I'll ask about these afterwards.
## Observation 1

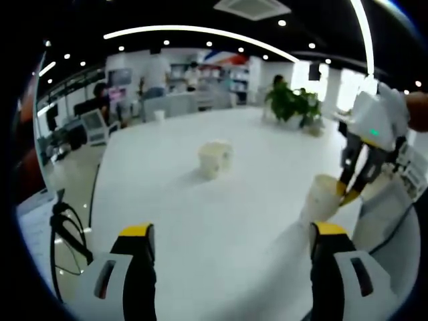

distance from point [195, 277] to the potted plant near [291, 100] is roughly 864 millimeters
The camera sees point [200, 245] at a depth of 230 millimeters.
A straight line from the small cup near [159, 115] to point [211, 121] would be 343 millimeters long.
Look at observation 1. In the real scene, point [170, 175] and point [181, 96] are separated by 850 millimeters, point to point.
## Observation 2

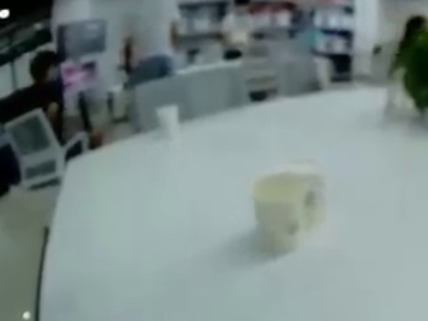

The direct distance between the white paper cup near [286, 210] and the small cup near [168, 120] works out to 666 millimeters.
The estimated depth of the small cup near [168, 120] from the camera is 939 millimeters.
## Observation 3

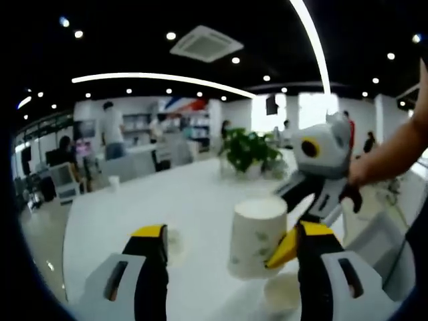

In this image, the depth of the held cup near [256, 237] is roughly 110 millimeters.
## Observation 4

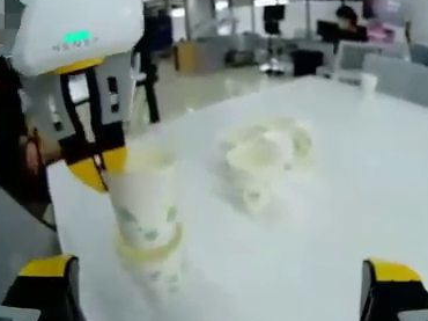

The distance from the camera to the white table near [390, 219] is 295 millimeters.
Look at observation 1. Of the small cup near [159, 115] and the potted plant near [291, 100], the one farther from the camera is the small cup.
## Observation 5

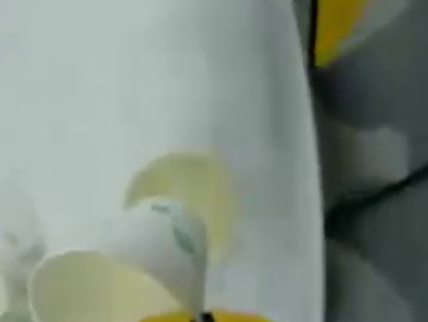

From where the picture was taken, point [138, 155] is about 253 millimeters away.
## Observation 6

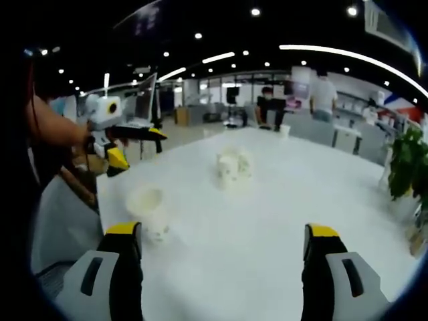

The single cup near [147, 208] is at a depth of 193 millimeters.
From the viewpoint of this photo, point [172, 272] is 175 millimeters away.
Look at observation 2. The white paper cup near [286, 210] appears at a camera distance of 345 millimeters.
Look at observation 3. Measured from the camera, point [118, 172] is 800 millimeters away.
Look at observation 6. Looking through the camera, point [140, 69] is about 3904 millimeters away.
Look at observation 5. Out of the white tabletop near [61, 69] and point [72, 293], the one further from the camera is the white tabletop near [61, 69].
